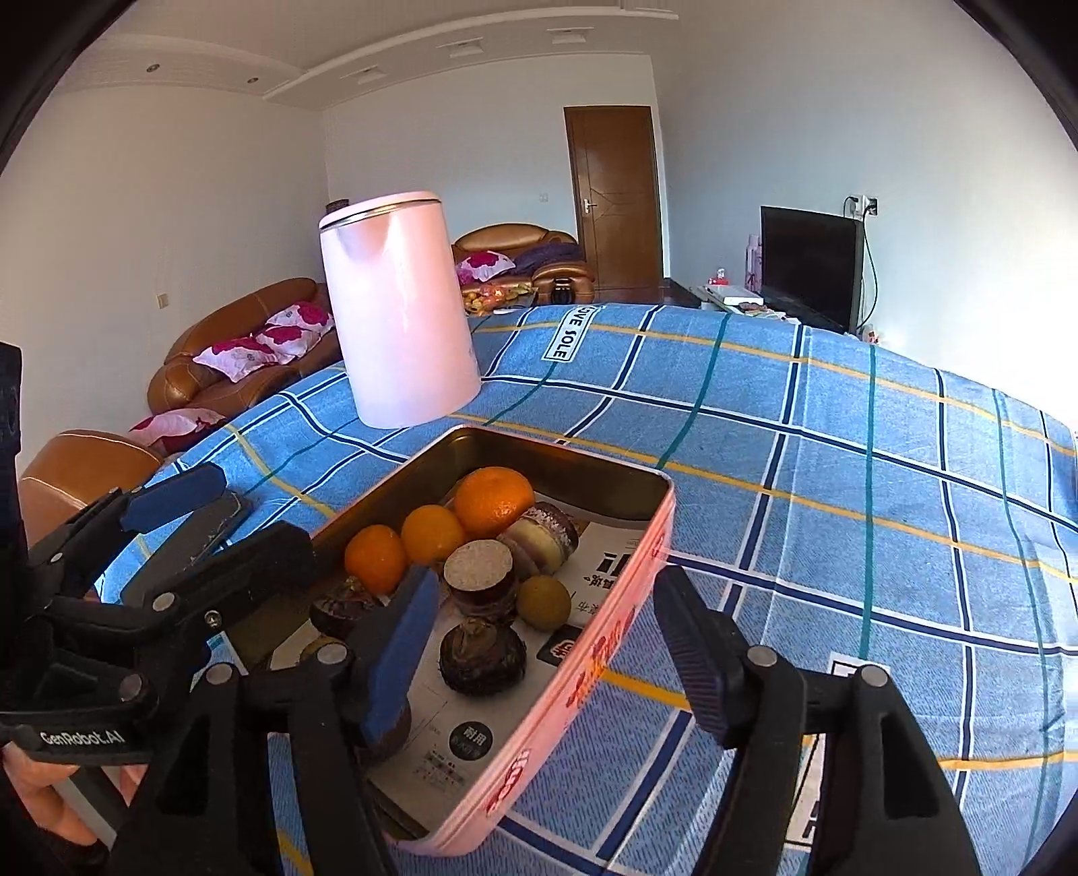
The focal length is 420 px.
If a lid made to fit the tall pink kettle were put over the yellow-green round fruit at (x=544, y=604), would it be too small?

No.

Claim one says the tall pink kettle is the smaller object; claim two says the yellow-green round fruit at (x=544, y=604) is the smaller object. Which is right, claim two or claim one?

Claim two.

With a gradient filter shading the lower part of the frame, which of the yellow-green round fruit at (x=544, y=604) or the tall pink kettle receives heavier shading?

The yellow-green round fruit.

